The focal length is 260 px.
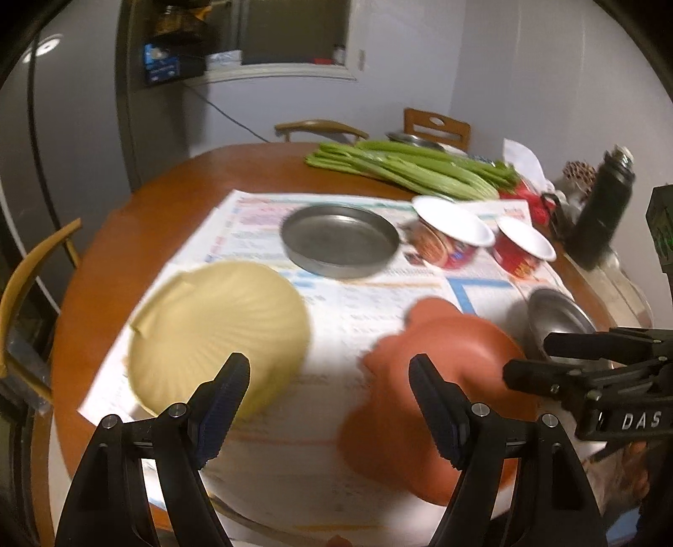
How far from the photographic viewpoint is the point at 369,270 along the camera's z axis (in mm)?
252

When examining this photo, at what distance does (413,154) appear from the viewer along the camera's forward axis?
1.729ft

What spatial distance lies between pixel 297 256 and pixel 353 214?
12.9 centimetres

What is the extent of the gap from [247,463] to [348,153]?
53.0 centimetres

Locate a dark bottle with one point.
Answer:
(601, 210)

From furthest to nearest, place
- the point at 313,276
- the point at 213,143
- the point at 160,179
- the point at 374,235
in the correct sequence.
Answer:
the point at 213,143 > the point at 160,179 > the point at 374,235 > the point at 313,276

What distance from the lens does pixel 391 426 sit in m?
0.135

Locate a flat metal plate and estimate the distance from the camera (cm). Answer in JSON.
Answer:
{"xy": [340, 244], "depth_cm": 30.6}

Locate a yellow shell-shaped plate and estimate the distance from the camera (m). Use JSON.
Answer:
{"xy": [219, 332], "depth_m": 0.194}

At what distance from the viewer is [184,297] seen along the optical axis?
206mm

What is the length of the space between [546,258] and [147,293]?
1.576 ft

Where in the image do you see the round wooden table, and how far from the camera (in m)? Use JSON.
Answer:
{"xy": [168, 202], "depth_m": 0.369}

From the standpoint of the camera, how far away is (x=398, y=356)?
172mm

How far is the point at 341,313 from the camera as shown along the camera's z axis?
0.746ft

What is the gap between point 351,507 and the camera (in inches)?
4.56

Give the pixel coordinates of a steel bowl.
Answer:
(557, 319)

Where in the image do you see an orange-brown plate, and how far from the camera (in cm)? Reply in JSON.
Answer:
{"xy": [481, 368], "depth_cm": 18.7}

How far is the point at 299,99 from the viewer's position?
3.597 ft

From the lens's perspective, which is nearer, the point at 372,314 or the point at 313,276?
the point at 372,314

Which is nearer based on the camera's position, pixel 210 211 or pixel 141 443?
pixel 141 443

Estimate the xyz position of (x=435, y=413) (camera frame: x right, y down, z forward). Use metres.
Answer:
(0.036, 0.044, 0.079)

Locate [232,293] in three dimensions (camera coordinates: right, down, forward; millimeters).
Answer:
(-88, 5, 217)

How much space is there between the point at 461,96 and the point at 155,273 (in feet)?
5.476
